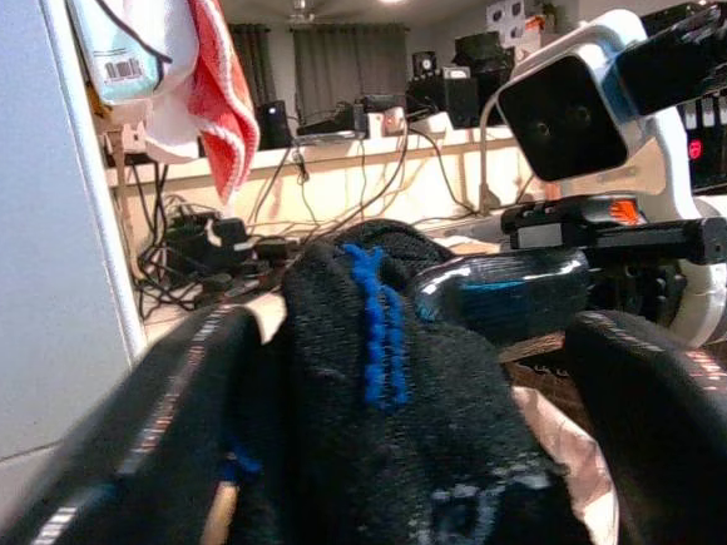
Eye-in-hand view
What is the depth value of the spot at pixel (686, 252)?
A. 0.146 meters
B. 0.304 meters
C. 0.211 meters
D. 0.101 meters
A

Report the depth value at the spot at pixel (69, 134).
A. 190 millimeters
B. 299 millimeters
B

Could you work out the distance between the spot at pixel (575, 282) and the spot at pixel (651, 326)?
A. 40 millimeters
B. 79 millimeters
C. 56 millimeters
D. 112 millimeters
C

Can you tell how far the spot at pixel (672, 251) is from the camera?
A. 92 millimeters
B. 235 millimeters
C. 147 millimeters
C

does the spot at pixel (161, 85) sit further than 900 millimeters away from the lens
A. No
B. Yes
A

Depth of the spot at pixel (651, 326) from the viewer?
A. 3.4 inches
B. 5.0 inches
A

